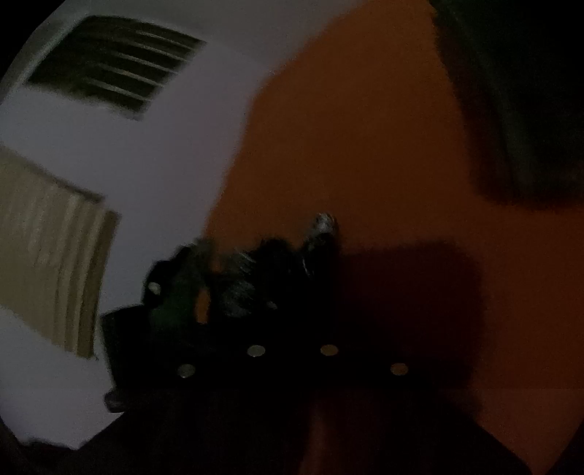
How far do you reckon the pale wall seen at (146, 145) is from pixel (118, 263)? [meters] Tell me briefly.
roughly 0.445 metres

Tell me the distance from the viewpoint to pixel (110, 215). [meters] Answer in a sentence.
It's 0.603 metres away.

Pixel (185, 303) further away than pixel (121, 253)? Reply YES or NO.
NO.

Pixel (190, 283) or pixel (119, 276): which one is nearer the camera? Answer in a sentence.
Pixel (190, 283) is the nearer one.

